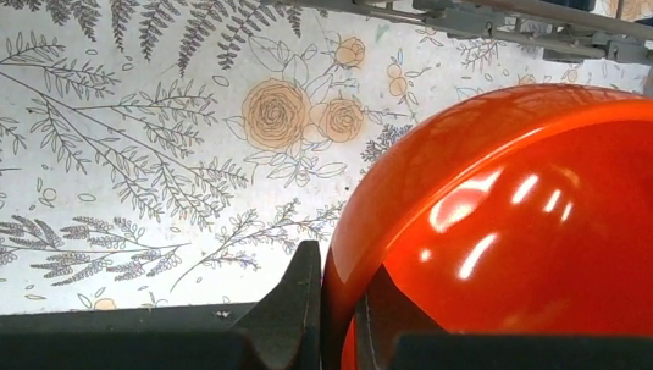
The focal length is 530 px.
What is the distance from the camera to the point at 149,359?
34 mm

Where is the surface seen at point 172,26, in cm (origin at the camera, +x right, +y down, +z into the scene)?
(-7.7, -7.9, 26.4)

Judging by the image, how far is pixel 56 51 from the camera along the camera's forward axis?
247 millimetres

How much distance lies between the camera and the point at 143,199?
0.280m

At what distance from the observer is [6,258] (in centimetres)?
26.1

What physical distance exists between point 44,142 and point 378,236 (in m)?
0.215

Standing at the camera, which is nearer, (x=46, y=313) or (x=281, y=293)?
(x=281, y=293)

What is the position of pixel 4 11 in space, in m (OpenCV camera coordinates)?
(-0.142, -0.077, 0.235)

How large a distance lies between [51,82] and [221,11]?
8.8 cm

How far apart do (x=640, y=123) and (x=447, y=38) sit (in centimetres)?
22.6

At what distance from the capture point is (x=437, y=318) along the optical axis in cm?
16.3

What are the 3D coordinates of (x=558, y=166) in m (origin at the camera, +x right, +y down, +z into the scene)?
(0.068, -0.005, 0.151)

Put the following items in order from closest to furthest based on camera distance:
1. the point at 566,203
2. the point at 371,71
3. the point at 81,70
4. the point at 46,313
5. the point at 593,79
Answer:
the point at 566,203 < the point at 81,70 < the point at 46,313 < the point at 371,71 < the point at 593,79

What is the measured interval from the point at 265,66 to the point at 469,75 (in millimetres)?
139

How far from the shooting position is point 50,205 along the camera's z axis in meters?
0.263

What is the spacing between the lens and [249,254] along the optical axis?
1.023 feet

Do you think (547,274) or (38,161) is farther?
(38,161)

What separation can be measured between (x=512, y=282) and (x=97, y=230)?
207mm

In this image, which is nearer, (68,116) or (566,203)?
(566,203)

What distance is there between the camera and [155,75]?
26.7cm

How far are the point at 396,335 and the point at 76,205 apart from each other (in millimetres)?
231

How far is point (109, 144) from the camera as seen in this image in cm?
26.6

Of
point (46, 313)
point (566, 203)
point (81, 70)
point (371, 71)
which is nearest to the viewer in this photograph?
point (566, 203)
